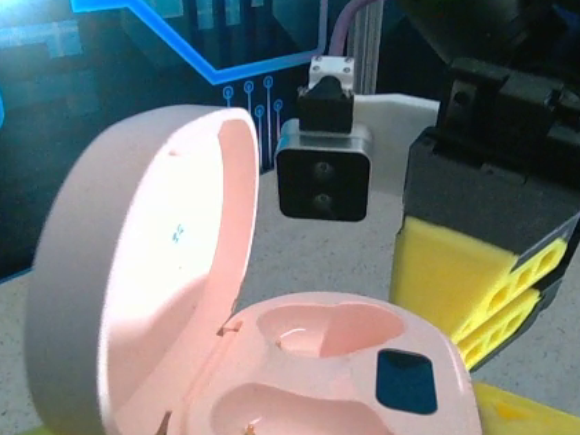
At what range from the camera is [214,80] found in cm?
70.3

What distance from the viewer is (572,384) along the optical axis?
441mm

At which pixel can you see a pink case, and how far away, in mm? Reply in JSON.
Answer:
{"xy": [323, 424], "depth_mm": 67}

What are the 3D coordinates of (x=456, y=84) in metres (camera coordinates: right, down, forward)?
(0.060, -0.047, 0.188)

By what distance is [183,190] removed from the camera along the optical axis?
0.273 feet

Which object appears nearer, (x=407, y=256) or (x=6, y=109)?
(x=407, y=256)

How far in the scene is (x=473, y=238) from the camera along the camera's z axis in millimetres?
152

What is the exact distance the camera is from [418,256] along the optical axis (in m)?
0.156

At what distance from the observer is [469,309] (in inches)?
5.85

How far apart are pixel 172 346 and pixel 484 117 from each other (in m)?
0.150

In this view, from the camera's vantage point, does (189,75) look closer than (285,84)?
Yes

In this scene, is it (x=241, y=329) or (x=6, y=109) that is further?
(x=6, y=109)

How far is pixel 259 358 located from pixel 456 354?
0.101ft

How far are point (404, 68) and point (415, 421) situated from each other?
831mm

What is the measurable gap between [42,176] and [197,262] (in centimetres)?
55.4

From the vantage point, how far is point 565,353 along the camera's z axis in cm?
47.4

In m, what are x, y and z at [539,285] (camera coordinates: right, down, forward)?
(0.090, 0.025, 0.187)

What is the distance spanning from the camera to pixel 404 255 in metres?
0.158
